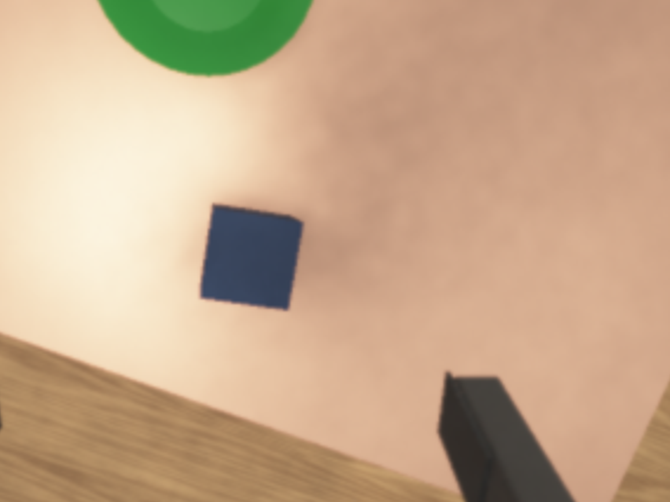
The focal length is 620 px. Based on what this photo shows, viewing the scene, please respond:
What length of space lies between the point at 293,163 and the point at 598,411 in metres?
0.341

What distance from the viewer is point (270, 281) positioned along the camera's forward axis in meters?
0.422

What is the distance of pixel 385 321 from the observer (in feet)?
1.674

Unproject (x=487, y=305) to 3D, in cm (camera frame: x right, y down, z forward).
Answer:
(12.3, 4.5, 52.7)

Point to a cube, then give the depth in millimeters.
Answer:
(251, 258), 417 millimeters

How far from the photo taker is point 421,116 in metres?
0.493

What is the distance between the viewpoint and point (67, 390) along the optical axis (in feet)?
3.682

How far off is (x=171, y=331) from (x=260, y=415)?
101 mm

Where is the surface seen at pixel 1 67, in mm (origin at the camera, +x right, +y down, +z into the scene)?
(-241, -132, 423)

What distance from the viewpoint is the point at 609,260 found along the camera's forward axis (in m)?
0.544

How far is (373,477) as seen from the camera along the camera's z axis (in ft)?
4.186

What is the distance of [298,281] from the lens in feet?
1.609

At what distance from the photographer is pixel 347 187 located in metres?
0.488
